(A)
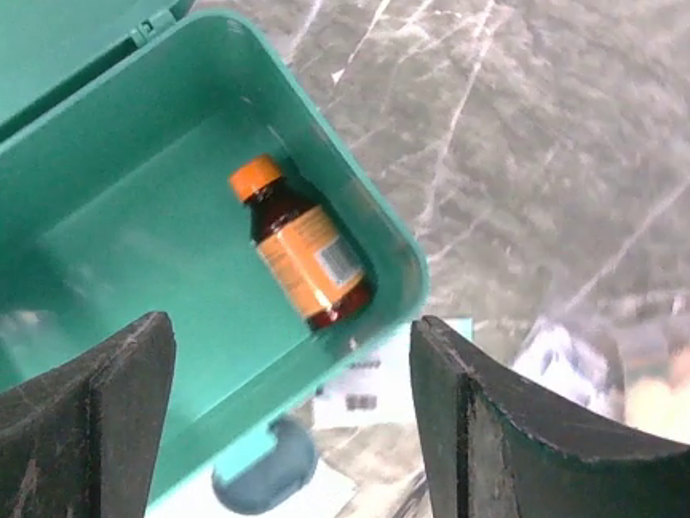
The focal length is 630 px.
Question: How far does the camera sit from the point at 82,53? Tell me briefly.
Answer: 26.4 cm, roughly.

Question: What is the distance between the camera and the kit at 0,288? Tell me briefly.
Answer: Around 35.7 cm.

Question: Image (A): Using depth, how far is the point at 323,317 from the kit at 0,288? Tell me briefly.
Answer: Best guess: 19.1 cm.

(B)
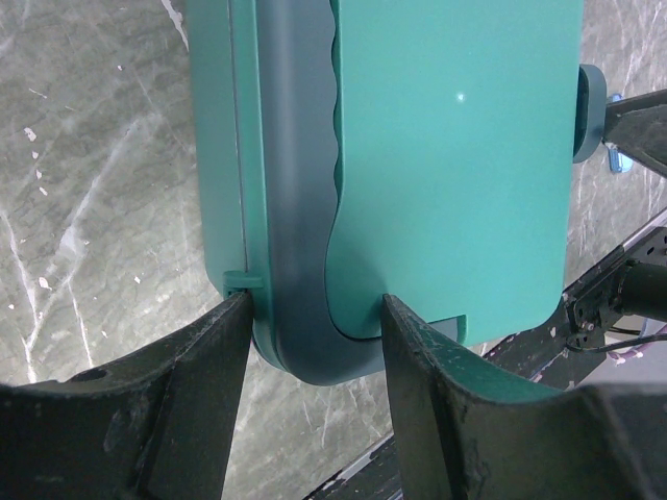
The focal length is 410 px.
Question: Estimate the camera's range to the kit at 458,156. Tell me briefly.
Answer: It's about 15.6 cm away.

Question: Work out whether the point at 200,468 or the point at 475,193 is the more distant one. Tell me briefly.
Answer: The point at 475,193, it's more distant.

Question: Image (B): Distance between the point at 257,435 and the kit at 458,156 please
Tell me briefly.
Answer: Around 25.4 cm.

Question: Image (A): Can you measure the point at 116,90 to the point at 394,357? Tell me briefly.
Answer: My estimate is 21.8 cm.

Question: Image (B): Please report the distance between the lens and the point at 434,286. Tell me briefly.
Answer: That's 15.9 cm.

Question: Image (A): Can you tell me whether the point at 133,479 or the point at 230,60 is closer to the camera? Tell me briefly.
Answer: The closer one is the point at 133,479.

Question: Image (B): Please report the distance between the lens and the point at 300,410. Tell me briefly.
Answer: Close to 32.0 cm.

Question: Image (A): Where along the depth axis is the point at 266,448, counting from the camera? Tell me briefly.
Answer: 25.2 cm, roughly.

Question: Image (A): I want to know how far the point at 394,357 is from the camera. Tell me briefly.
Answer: About 38.3 cm from the camera.

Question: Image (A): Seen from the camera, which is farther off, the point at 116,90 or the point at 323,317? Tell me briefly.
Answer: My answer is the point at 323,317.

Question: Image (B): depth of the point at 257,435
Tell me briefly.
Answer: Somewhere near 30.7 cm.

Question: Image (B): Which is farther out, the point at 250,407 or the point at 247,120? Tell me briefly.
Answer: The farther one is the point at 250,407.

